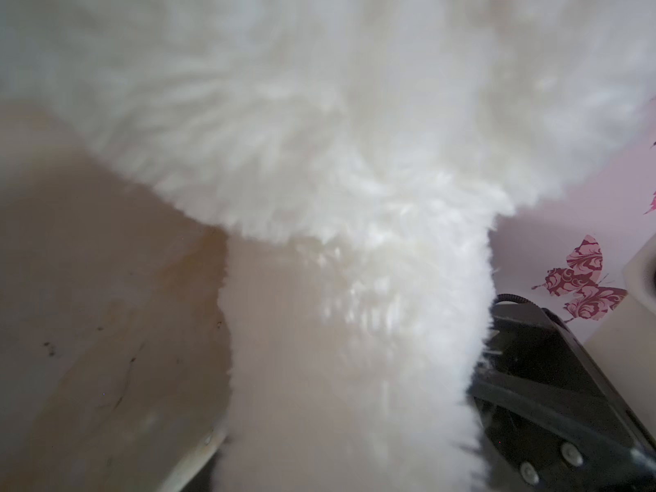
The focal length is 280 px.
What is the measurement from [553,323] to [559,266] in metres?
0.484

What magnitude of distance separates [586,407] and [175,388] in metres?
0.155

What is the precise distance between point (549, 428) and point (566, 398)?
1.4 centimetres

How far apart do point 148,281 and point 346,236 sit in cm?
6.8

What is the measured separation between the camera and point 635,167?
0.381m

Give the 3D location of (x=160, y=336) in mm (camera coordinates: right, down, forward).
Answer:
(-51, 26, 90)

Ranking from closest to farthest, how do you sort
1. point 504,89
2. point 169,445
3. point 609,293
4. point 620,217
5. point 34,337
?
point 504,89, point 34,337, point 169,445, point 620,217, point 609,293

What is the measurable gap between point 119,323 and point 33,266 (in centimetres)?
2.2

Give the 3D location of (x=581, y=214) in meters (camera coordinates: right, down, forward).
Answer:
(0.449, -0.052, 0.445)

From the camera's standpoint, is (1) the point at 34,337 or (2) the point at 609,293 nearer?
(1) the point at 34,337

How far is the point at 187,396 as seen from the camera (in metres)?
0.095

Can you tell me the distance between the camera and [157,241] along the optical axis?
0.090 meters

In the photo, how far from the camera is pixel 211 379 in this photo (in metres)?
0.102

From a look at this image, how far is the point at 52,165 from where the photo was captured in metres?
0.074

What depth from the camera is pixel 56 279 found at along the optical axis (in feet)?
0.242

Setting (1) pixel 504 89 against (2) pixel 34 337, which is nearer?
(1) pixel 504 89

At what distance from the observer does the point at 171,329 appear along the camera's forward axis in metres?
0.093

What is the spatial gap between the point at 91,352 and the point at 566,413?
0.529 feet

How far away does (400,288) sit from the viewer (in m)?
0.053

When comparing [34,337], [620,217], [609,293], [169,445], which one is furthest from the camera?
[609,293]

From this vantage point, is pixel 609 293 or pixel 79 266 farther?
pixel 609 293

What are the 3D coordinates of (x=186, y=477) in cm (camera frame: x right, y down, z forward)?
(-4.4, 6.8, 9.4)

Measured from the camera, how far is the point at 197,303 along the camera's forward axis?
0.324 ft
